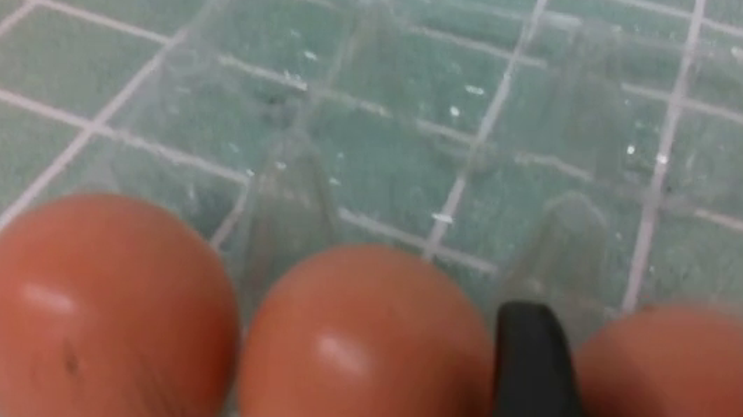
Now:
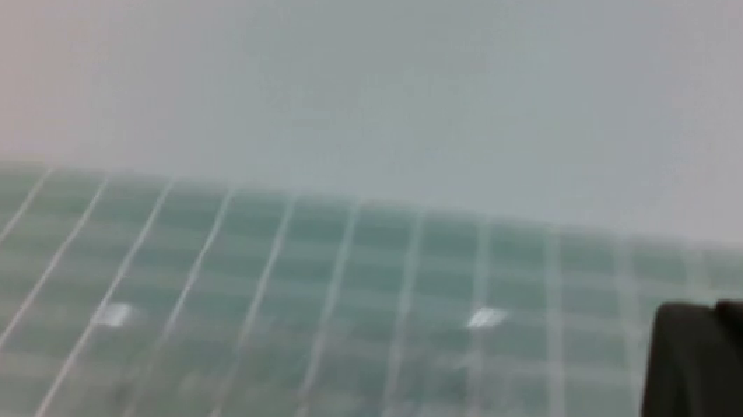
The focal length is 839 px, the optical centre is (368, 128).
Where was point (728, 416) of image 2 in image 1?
on the gripper
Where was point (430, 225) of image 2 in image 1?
out of view
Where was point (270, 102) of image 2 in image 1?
out of view
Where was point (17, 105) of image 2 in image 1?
out of view
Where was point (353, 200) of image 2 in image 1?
out of view
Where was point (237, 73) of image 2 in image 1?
out of view
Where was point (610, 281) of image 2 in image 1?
out of view
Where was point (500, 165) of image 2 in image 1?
out of view
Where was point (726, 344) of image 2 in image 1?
on the gripper
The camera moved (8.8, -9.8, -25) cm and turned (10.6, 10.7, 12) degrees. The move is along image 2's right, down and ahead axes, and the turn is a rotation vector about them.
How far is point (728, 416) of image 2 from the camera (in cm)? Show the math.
Same point in image 1: it moves with the camera, so can't triangulate
Estimated depth ~ 8.5 cm
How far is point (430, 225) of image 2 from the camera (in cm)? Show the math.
Same point in image 1: out of view, so can't triangulate
Estimated depth ~ 61.0 cm
